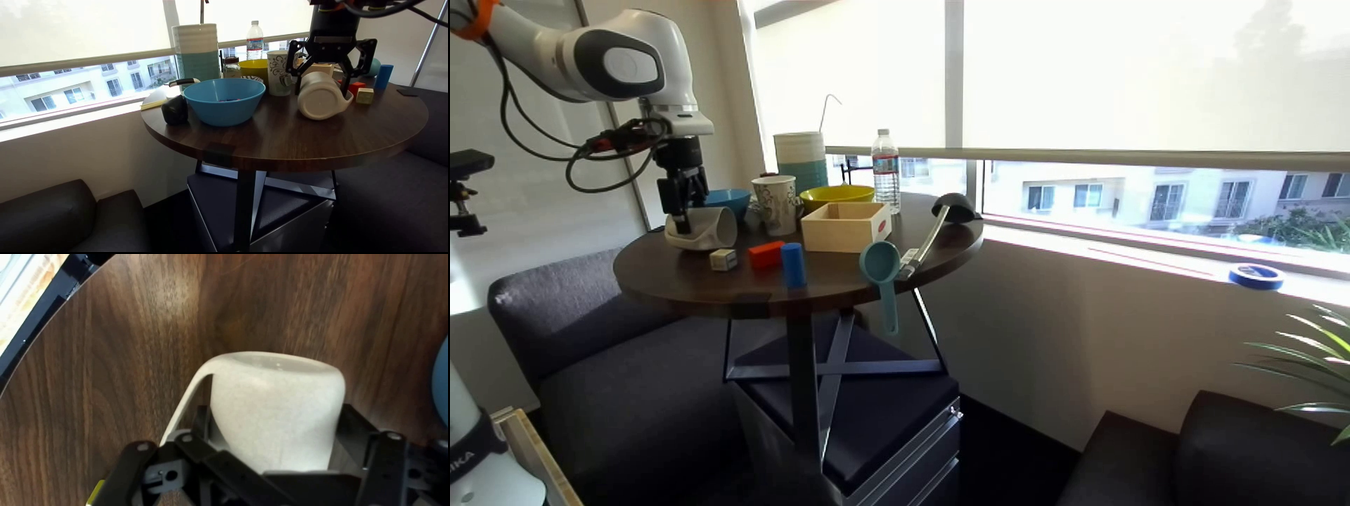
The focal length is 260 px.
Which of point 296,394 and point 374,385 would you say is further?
point 374,385

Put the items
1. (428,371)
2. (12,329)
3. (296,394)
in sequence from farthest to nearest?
(12,329), (428,371), (296,394)

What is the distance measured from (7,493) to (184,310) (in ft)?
0.717

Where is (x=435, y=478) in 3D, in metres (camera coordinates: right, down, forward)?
(0.093, 0.043, 0.113)

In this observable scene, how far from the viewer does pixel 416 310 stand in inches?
7.61

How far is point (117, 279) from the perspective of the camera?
17.7cm

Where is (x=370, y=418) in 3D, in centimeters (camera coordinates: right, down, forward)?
(12.3, 3.1, 21.8)

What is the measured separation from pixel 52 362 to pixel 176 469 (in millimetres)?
142

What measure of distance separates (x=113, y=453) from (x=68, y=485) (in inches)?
1.99

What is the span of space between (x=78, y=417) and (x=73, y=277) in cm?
42.2

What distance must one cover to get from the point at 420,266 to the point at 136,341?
212 millimetres

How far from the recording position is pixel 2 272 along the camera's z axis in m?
0.366

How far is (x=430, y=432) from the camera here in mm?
225

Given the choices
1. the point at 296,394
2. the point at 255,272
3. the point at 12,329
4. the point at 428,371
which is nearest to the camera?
the point at 296,394

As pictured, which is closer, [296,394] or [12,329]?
[296,394]

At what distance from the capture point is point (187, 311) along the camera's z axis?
0.185m

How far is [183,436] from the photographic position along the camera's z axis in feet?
0.383

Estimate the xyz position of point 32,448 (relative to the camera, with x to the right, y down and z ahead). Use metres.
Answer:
(-0.158, 0.055, 0.210)

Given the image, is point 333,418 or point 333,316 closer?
point 333,418

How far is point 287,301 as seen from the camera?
0.187 m

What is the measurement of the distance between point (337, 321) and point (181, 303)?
0.116m

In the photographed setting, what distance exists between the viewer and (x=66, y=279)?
0.481 metres

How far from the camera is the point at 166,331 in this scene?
189 millimetres
